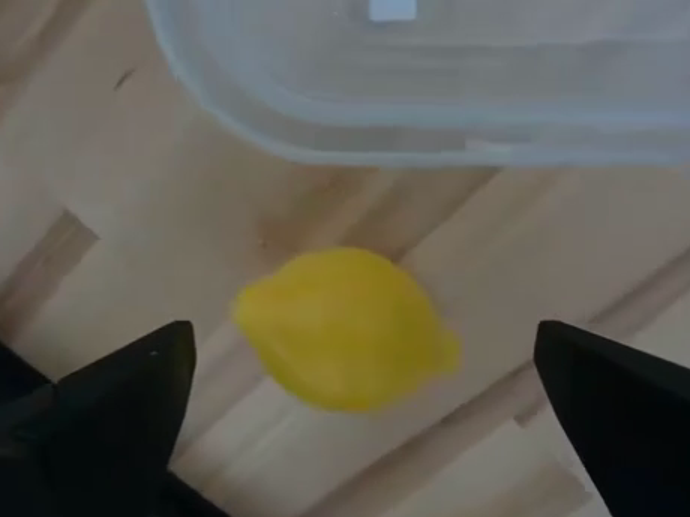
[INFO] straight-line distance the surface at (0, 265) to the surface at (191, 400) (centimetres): 7.6
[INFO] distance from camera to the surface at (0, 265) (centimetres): 15.0
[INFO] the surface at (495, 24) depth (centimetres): 13.0
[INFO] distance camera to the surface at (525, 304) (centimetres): 15.4
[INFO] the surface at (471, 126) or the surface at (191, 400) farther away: surface at (191, 400)
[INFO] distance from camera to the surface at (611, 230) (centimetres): 14.7
